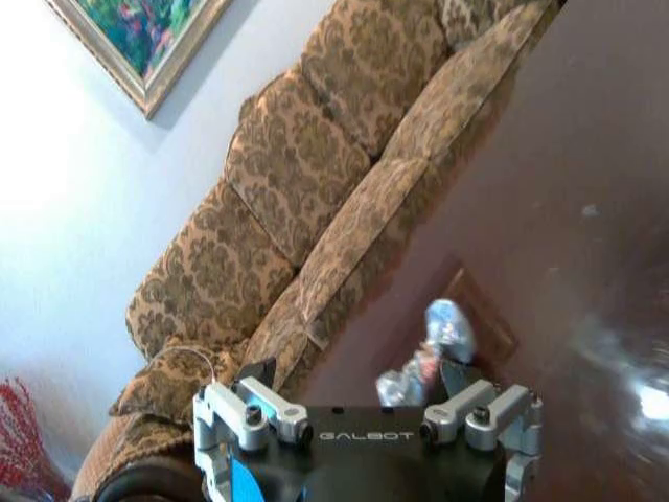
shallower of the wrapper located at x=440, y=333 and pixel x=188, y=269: the wrapper located at x=440, y=333
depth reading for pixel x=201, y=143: 1.79 m
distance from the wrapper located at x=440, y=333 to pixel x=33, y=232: 2.18 m
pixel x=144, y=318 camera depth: 1.59 m
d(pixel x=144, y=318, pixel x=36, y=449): 0.89 m
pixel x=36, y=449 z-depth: 1.78 m
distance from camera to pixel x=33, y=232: 1.74 m
